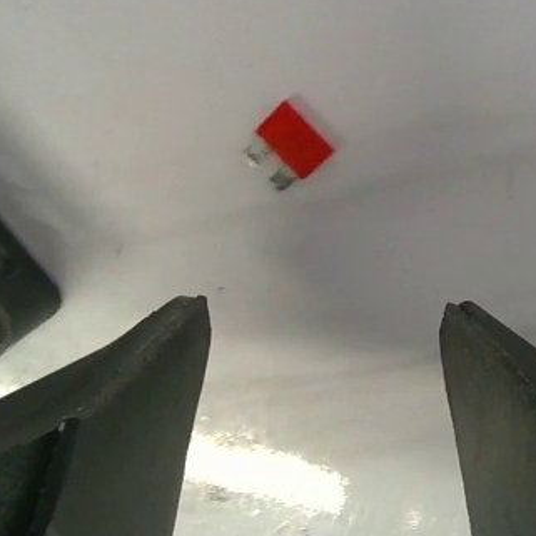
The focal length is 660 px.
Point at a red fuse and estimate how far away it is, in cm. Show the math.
Pixel: (289, 139)
Endpoints: (260, 123), (311, 173)
Apparent span = √((311 - 260)² + (173 - 123)²) = 71 px
True span ≈ 1.9 cm
Distance from the camera = focal length × true span / apparent span = 660 × 1.9 / 71 = 17.7 cm
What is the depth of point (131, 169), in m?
0.176
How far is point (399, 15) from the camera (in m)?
0.175
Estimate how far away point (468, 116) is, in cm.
17.9
